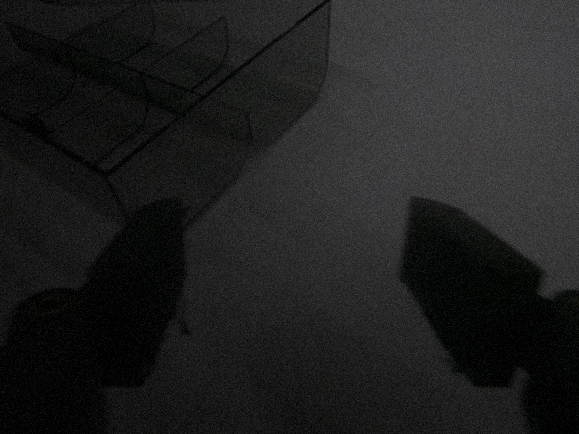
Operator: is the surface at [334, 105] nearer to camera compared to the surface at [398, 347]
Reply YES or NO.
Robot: NO.
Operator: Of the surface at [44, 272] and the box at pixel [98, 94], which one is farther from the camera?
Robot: The box at pixel [98, 94].
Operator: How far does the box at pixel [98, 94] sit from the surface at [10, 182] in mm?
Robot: 66 mm.
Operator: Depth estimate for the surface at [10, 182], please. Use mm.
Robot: 172 mm.
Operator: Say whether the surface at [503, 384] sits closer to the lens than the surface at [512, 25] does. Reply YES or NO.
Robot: YES.
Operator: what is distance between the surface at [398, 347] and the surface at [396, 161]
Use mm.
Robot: 78 mm.
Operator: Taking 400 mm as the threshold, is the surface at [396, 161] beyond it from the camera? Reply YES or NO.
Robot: NO.
